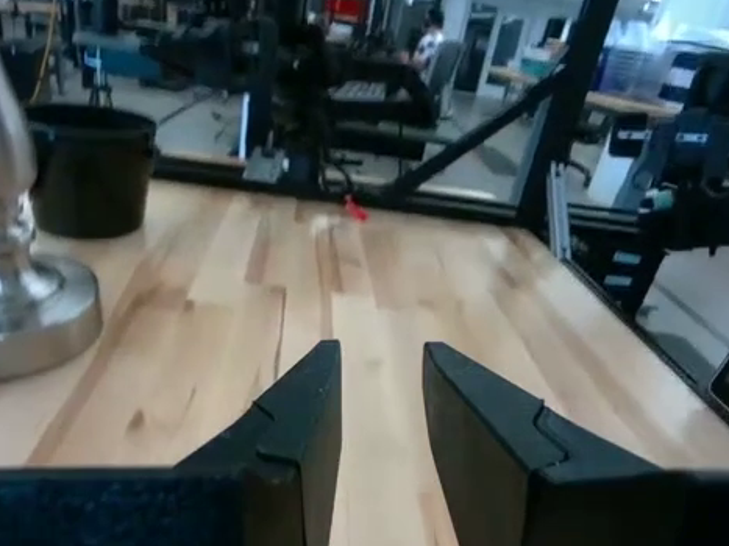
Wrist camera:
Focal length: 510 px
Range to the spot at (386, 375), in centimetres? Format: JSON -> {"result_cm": 38.4}
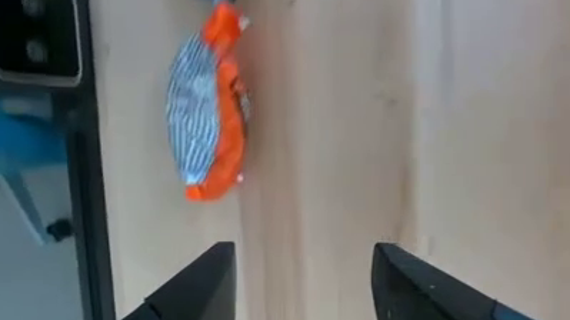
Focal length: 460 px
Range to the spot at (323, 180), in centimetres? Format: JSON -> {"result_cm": 18.0}
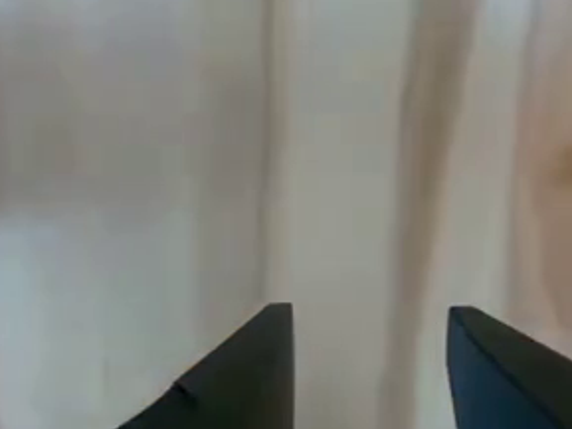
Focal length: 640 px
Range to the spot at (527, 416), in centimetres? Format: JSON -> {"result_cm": 7.3}
